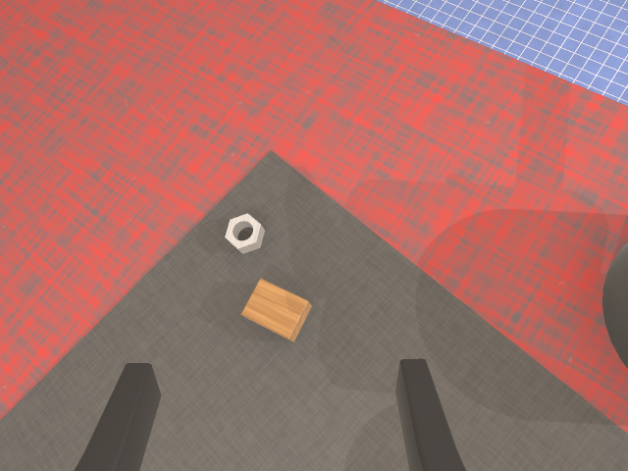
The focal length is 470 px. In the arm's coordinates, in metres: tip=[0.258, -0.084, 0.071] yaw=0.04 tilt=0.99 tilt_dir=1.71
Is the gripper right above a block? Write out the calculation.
Block: at (277, 309)
Where the gripper would land, going straight down: (327, 392)
Gap right in the image ≈ -0.023 m
Gap up in the image ≈ 0.042 m
Image right, in the arm's axes = (cos(yaw), sin(yaw)) = (cos(0.04), sin(0.04)) = (0.999, 0.040)
Image up, in the arm's axes = (-sin(yaw), cos(yaw)) = (-0.040, 0.999)
Move = gap right * image right + gap up * image up = -0.023 * (0.999, 0.040) + 0.042 * (-0.040, 0.999) = (-0.025, 0.041) m
Target = tip + move = (0.258, -0.084) + (-0.025, 0.041) = (0.233, -0.043) m
Distance to move = sqrt((-0.025)^2 + 0.041^2) = 0.048 m
Lined up (within 0.02 m)? 0.048 >= 0.02, so no
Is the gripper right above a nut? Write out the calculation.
Nut: at (240, 225)
Where the gripper would land, going straight down: (327, 392)
Gap right in the image ≈ -0.048 m
Gap up in the image ≈ 0.095 m
Image right, in the arm's axes = (cos(yaw), sin(yaw)) = (cos(0.04), sin(0.04)) = (0.999, 0.040)
Image up, in the arm's axes = (-sin(yaw), cos(yaw)) = (-0.040, 0.999)
Move = gap right * image right + gap up * image up = -0.048 * (0.999, 0.040) + 0.095 * (-0.040, 0.999) = (-0.052, 0.093) m
Target = tip + move = (0.258, -0.084) + (-0.052, 0.093) = (0.206, 0.009) m
Distance to move = sqrt((-0.052)^2 + 0.093^2) = 0.107 m
Lined up (within 0.02 m)? 0.107 >= 0.02, so no
